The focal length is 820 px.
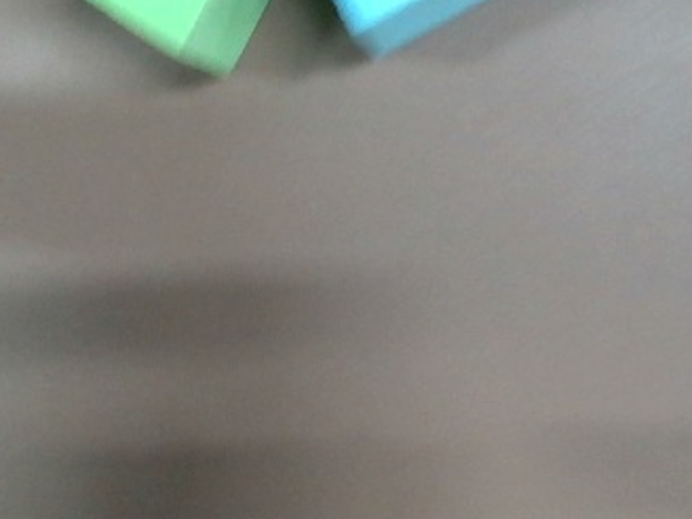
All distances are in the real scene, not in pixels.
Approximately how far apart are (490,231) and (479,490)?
10.5 centimetres

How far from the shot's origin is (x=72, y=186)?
33.4cm

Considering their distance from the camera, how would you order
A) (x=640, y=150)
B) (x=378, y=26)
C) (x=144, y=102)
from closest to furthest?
(x=378, y=26), (x=640, y=150), (x=144, y=102)

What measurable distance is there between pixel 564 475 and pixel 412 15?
18.5cm

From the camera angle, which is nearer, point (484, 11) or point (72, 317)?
point (484, 11)

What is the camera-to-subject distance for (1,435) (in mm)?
352

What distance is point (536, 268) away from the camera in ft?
1.025

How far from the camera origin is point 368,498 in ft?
1.091

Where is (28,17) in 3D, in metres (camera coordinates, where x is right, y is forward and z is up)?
(-0.125, 0.328, 0.095)

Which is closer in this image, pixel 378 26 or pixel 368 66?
pixel 378 26

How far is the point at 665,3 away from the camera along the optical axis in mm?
295

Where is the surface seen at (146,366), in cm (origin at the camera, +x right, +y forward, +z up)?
(-8.2, 33.9, -4.4)

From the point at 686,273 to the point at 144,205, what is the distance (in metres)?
0.213

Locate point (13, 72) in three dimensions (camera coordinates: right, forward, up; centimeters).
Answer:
(-13.2, 33.2, 7.4)

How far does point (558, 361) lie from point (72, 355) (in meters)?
0.198

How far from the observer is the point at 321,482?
335mm

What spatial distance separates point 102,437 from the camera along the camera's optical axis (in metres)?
0.346

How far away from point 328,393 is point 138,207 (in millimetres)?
107

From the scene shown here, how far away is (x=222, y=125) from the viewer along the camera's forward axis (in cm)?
32.3

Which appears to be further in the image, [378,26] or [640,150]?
[640,150]

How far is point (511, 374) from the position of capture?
0.318m

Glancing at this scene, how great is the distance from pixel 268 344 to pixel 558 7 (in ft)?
0.562

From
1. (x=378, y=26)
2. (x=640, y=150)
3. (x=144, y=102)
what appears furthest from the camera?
(x=144, y=102)
